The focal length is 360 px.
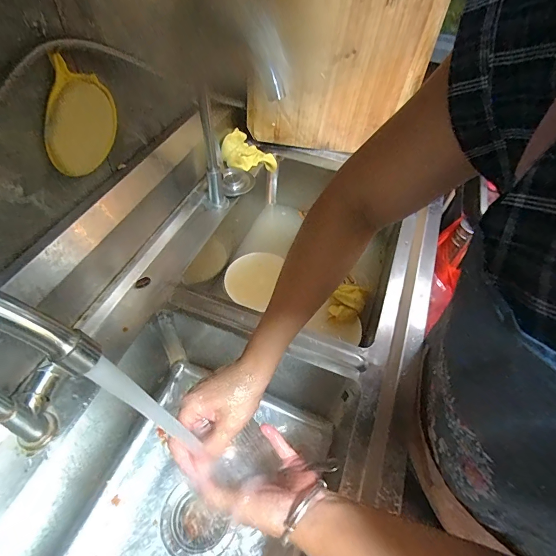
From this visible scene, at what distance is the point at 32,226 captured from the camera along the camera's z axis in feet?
1.38

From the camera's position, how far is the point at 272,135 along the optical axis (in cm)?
77.3

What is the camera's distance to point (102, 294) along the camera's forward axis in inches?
20.35

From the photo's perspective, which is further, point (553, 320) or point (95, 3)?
point (95, 3)

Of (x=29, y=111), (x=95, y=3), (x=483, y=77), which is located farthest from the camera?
(x=95, y=3)

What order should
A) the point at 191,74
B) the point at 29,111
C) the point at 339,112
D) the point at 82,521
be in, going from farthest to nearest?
the point at 339,112, the point at 191,74, the point at 82,521, the point at 29,111

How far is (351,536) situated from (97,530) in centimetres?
40.4

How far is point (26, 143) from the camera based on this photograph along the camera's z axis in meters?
0.38

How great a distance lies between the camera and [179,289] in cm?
54.2

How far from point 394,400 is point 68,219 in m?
0.47

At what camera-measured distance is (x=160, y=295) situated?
53.6 cm

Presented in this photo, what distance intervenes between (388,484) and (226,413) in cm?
20.6

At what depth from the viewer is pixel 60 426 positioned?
0.41 metres

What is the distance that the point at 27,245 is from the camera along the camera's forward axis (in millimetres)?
417

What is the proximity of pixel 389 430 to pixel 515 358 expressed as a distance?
280mm

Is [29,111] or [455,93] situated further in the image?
[29,111]

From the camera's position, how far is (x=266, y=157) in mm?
760

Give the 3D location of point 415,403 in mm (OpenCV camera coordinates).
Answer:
(171, 156, 449)

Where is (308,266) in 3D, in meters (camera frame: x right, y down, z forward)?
(0.032, -0.012, 0.372)

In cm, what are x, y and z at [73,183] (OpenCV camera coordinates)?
(-26.0, -12.0, 46.0)

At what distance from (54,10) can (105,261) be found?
28.7 centimetres

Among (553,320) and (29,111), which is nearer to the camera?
(553,320)

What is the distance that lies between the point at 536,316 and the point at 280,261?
0.61 metres
